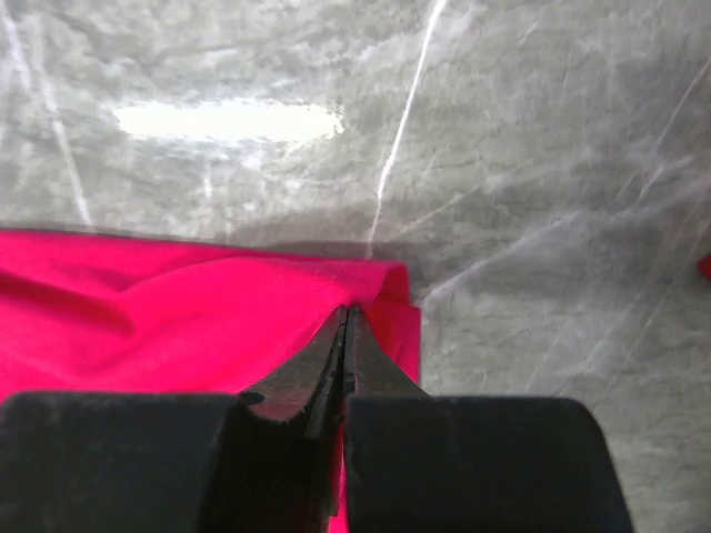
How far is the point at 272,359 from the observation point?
0.203 m

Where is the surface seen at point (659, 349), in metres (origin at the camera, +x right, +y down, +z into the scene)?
(0.125, 0.036, 0.184)

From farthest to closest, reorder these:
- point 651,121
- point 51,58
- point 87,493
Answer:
point 51,58
point 651,121
point 87,493

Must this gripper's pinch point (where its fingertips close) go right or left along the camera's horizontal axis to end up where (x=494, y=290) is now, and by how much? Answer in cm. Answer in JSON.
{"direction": "right", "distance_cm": 6.1}

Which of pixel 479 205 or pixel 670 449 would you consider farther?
pixel 670 449

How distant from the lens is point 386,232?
185 millimetres

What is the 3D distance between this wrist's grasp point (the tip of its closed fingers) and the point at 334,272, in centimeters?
3.7

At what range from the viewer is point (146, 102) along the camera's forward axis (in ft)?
0.600

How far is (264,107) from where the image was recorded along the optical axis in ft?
0.579

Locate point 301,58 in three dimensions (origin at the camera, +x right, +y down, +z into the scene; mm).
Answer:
(-24, -80, 169)

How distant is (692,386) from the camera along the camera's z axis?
7.34 inches

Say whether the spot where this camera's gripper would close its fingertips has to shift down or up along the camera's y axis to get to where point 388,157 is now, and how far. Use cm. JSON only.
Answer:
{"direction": "up", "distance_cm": 6.2}

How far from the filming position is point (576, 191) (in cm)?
16.9

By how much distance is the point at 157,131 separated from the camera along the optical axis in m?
0.186

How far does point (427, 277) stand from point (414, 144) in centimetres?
5.5

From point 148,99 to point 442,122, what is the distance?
0.123 meters

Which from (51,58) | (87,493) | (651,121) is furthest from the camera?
(51,58)

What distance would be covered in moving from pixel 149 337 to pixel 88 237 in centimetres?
5.5

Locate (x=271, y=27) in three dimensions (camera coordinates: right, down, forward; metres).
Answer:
(-0.036, -0.091, 0.167)

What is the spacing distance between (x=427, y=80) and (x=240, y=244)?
0.105 meters

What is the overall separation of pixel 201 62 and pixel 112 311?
0.404ft

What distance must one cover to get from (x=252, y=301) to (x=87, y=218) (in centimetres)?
8.9

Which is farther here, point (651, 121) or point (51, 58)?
point (51, 58)

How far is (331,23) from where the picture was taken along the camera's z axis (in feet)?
0.537

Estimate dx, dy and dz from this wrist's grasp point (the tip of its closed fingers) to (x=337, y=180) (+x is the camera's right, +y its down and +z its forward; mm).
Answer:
(-6, -53, 32)

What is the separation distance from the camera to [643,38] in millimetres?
151

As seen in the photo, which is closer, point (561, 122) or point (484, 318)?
point (561, 122)
